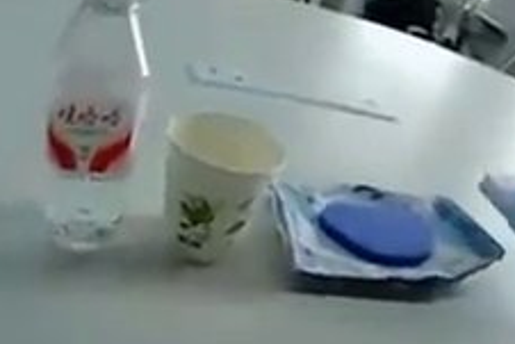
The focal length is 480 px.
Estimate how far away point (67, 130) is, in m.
0.24
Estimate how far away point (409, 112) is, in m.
0.67
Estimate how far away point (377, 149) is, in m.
0.54
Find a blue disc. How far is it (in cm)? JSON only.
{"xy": [379, 231], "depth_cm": 38.2}
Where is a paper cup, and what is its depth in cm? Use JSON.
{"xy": [233, 174], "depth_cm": 26.7}
